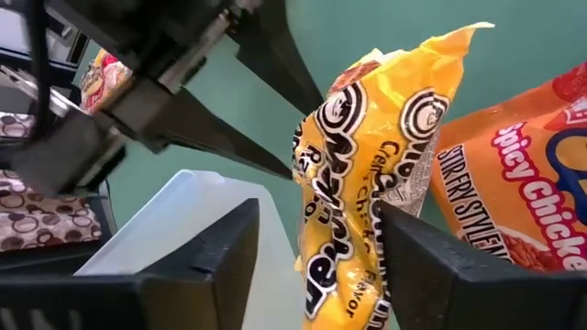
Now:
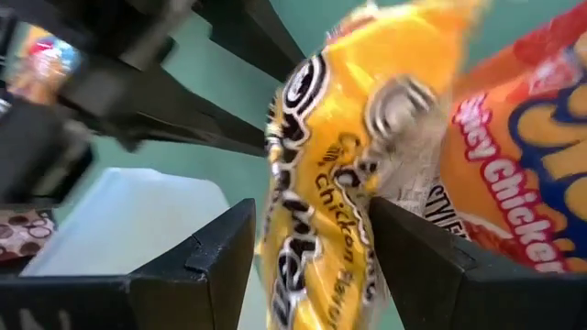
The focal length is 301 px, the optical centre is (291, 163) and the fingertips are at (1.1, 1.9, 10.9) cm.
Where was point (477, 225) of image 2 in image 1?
[515, 237]
